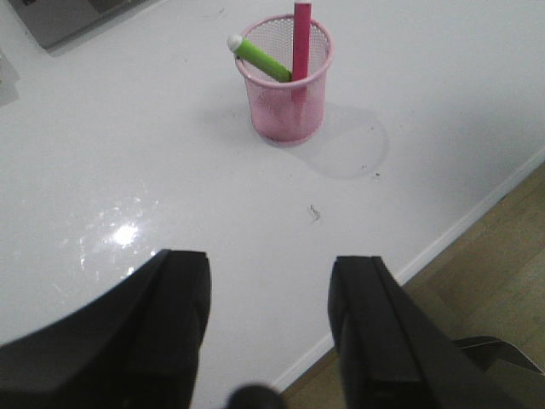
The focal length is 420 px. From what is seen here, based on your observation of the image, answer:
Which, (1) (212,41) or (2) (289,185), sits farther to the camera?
(1) (212,41)

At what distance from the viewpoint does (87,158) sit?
0.454 meters

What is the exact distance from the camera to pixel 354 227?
39.8 centimetres

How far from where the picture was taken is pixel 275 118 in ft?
1.346

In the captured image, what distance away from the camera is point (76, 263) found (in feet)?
1.317

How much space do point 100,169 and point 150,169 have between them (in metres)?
0.054

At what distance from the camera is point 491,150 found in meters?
0.423

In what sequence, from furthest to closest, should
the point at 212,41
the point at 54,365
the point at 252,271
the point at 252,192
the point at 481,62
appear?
1. the point at 212,41
2. the point at 481,62
3. the point at 252,192
4. the point at 252,271
5. the point at 54,365

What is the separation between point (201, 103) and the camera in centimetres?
47.6

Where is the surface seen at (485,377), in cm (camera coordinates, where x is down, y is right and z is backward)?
(3.2, 3.6, -7.1)

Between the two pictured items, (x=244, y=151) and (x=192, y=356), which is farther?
(x=244, y=151)

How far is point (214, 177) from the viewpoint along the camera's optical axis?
1.419ft

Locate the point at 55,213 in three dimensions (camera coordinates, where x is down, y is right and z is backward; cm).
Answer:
(2.8, -22.1, -42.7)

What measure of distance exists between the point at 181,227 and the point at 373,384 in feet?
1.162

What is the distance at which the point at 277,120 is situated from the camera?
0.413m

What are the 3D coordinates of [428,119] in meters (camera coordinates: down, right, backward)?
(-0.070, 0.165, -0.445)

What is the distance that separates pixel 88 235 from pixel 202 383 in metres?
0.181

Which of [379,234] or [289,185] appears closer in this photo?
[379,234]

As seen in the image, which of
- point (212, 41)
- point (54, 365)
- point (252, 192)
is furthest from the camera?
point (212, 41)

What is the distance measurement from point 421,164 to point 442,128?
0.050 m

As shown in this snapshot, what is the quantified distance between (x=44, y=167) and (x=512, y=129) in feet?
1.617

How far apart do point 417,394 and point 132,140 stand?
436 millimetres

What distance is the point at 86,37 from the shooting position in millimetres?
537
